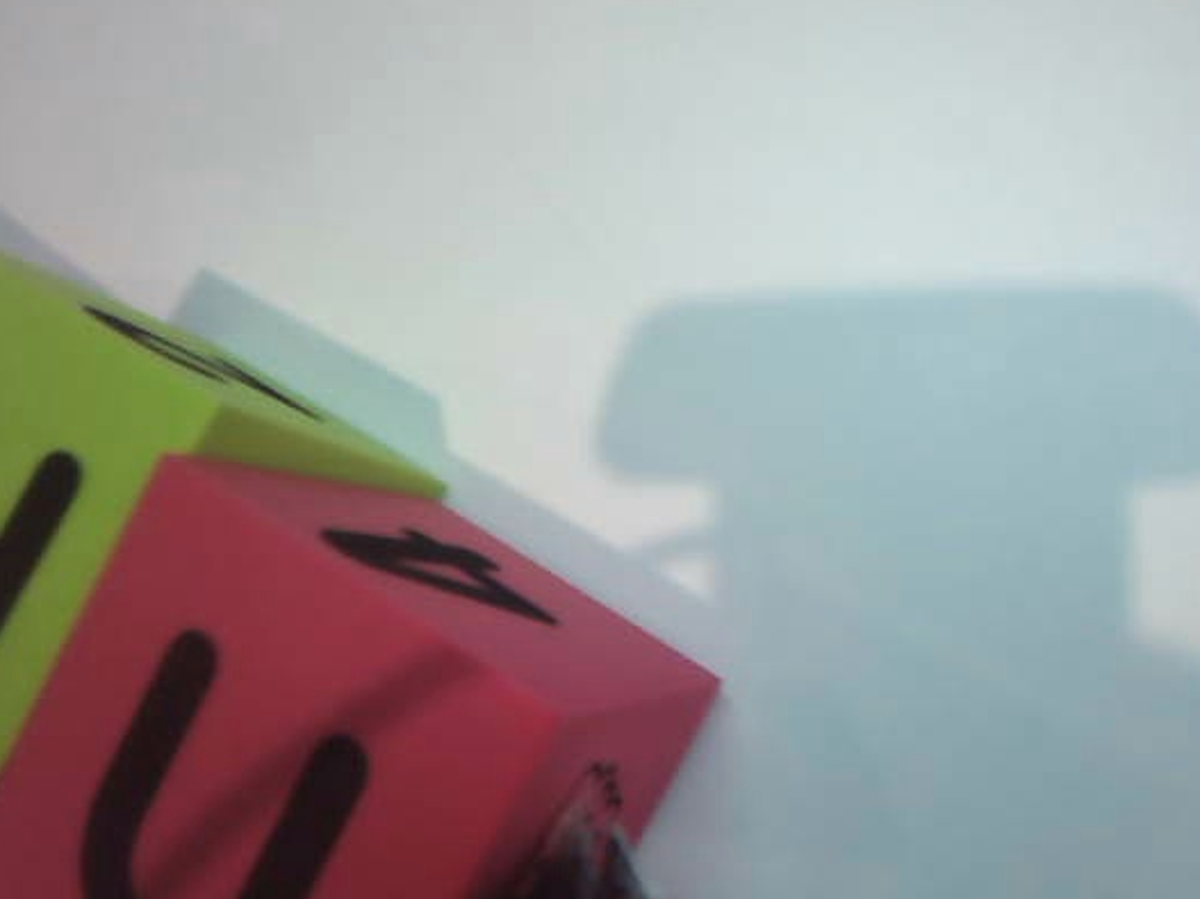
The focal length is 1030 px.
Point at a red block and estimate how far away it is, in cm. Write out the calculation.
Pixel: (326, 706)
Endpoints: (64, 653), (505, 886)
Apparent size = sqrt((505 - 64)^2 + (886 - 653)^2) = 499 px
Physical size ≈ 4.9 cm
Distance from the camera = focal length * physical size / apparent size = 1030 * 4.9 / 499 = 10.1 cm
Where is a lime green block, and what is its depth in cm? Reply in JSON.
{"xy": [74, 392], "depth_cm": 11.1}
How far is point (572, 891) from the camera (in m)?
0.085
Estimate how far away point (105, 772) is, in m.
0.099
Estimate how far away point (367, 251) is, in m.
0.166
